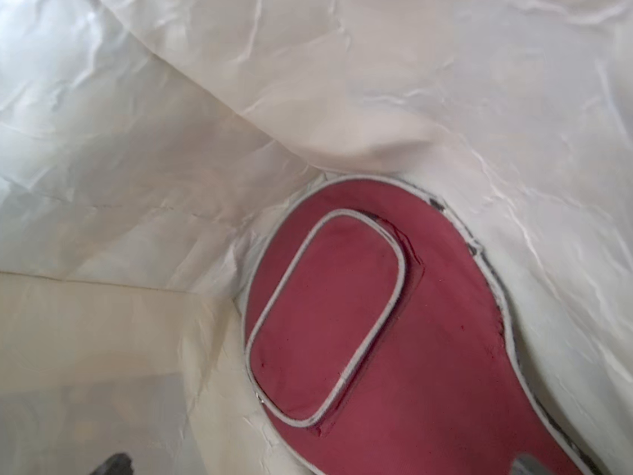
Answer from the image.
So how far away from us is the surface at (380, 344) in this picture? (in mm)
Around 246 mm
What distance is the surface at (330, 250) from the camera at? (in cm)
Around 28.3 cm
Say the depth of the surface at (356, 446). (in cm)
Around 22.9 cm
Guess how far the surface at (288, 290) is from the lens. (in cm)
Around 29.0 cm
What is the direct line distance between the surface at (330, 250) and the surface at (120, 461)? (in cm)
Around 20.6 cm
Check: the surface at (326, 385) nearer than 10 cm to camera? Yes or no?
No
